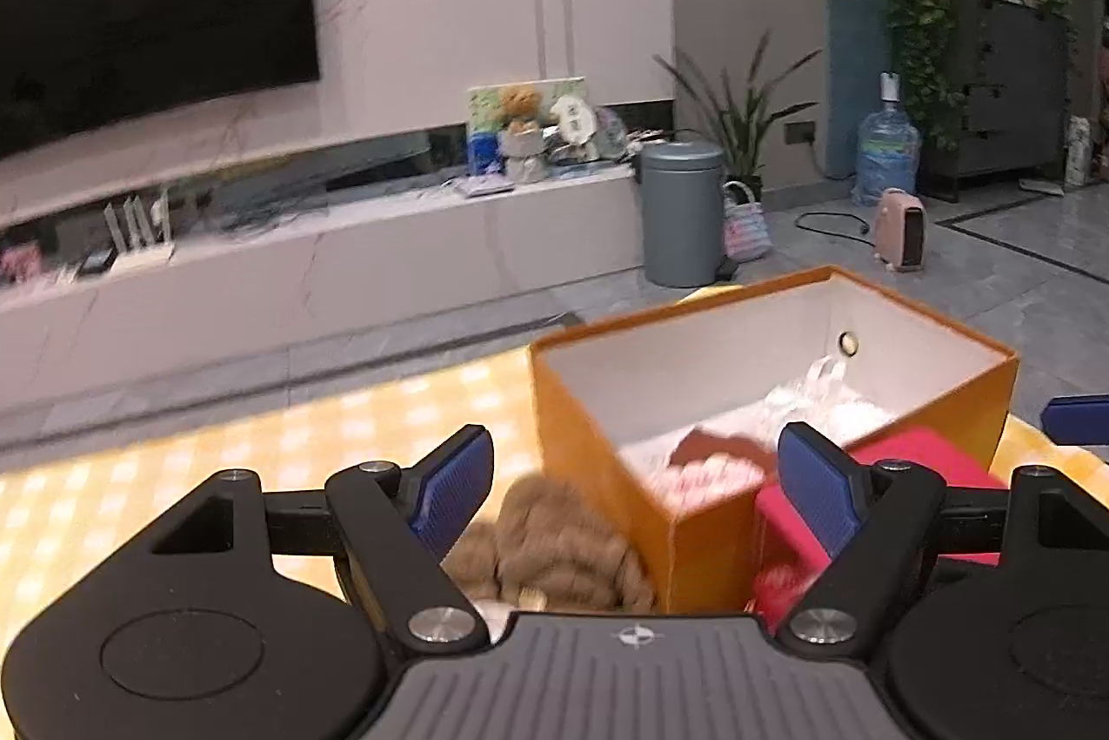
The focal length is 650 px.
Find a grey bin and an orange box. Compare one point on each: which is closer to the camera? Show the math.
Grey bin: pixel (683, 205), depth ≈ 176.7 cm
Orange box: pixel (634, 377), depth ≈ 49.1 cm
Comparison: 49.1 < 176.7
Closer to the camera: orange box
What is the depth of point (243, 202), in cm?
160.8
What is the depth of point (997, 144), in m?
2.661
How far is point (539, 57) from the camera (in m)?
1.910
